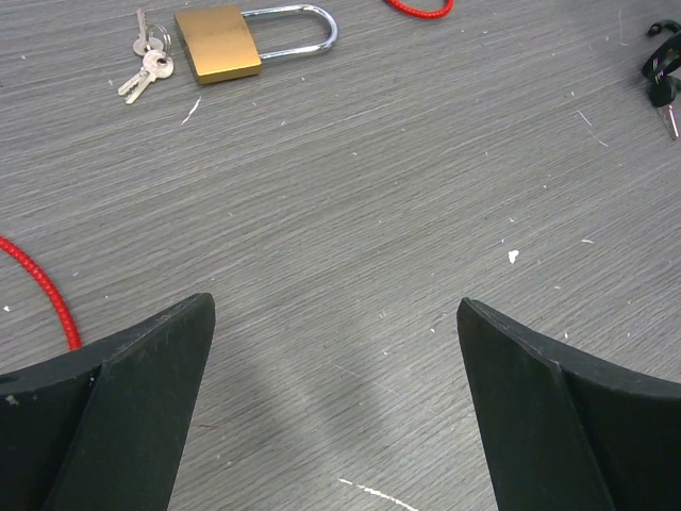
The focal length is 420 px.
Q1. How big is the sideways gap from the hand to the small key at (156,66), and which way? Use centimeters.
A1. Left: 12.4 cm.

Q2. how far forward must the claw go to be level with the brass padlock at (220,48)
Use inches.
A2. 8.1 in.

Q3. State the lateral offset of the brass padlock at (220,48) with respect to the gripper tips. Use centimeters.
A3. Left: 8.0 cm.

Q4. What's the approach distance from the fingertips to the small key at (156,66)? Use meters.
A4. 0.197 m.

